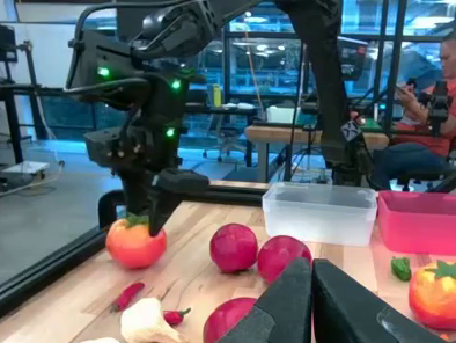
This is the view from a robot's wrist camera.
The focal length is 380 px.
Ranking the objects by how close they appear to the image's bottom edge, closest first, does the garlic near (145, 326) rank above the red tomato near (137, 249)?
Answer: yes
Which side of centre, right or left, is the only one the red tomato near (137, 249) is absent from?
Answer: right
